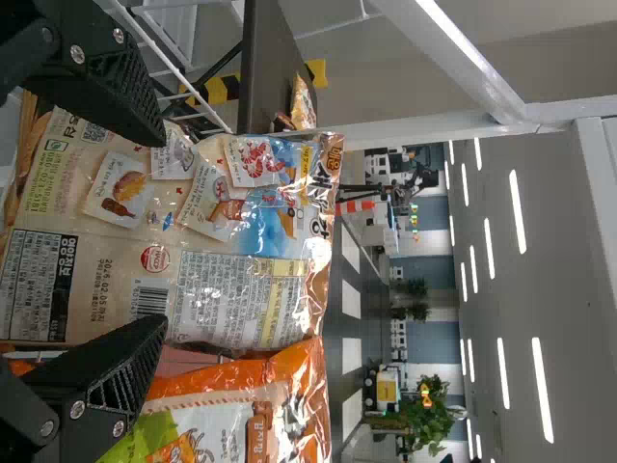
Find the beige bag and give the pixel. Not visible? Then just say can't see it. (x=193, y=241)
